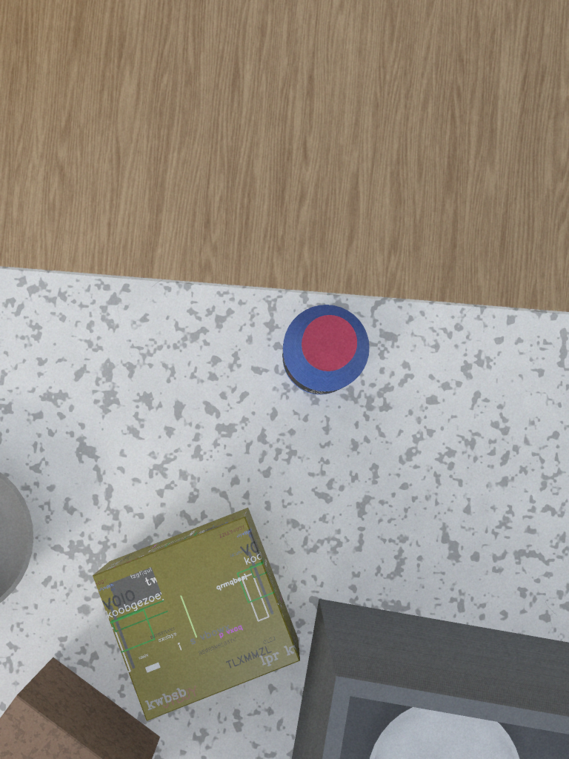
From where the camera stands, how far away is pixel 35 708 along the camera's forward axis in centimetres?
48.2

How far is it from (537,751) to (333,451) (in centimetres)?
23.8

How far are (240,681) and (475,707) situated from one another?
165 millimetres

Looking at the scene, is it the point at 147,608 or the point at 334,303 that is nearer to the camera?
the point at 147,608

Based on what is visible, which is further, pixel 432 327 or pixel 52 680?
pixel 432 327

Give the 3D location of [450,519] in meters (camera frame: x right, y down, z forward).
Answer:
(0.111, 0.094, 0.566)

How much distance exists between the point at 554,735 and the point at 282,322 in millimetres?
326

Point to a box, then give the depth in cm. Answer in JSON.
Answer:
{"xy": [197, 614], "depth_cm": 50.9}

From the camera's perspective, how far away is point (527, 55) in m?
1.230

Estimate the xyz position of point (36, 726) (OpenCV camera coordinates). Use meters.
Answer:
(-0.141, 0.197, 0.480)

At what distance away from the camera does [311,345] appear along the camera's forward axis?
46.0cm

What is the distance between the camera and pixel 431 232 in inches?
47.91

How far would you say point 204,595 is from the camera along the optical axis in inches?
20.07

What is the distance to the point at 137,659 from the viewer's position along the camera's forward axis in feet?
1.666

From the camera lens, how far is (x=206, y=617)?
0.509 m

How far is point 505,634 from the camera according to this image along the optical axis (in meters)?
0.551

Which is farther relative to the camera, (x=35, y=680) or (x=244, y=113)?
(x=244, y=113)

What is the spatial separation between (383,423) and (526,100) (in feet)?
2.751
